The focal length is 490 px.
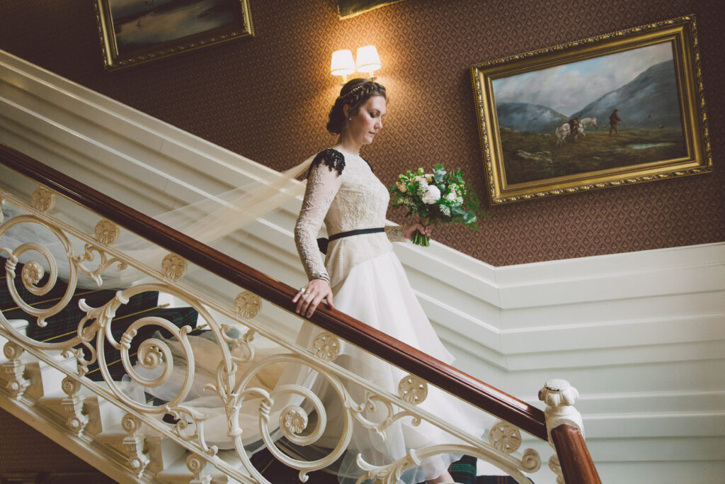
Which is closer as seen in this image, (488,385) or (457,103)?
(488,385)

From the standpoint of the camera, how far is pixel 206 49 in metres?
3.81

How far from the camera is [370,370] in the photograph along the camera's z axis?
1.89 m

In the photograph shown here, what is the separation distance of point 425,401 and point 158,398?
114 cm

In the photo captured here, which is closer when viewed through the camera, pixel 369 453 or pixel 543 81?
pixel 369 453

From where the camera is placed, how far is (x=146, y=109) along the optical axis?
396 centimetres

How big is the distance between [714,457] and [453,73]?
290 centimetres

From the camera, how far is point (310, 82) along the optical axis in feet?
11.8

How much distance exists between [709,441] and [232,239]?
3.33 meters

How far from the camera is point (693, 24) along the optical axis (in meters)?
2.83

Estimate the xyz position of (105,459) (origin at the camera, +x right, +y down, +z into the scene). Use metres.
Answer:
(-1.02, 0.87, 1.94)

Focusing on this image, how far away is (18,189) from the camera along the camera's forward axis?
155 inches

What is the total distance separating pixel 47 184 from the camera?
190 cm

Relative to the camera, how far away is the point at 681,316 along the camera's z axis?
9.77ft

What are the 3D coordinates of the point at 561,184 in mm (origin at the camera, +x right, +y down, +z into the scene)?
(1286, -370, 3139)

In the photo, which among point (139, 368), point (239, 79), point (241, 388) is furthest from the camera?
point (239, 79)

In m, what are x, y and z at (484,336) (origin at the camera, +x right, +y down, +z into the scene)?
(0.81, 0.63, 3.23)

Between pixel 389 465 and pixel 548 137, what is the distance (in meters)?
2.37

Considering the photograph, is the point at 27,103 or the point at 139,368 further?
the point at 27,103

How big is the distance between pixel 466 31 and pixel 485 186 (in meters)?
1.04

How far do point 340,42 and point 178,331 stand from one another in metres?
2.50

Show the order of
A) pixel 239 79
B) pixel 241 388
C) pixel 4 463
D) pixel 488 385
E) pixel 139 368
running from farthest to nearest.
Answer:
1. pixel 239 79
2. pixel 4 463
3. pixel 139 368
4. pixel 241 388
5. pixel 488 385

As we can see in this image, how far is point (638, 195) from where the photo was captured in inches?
120
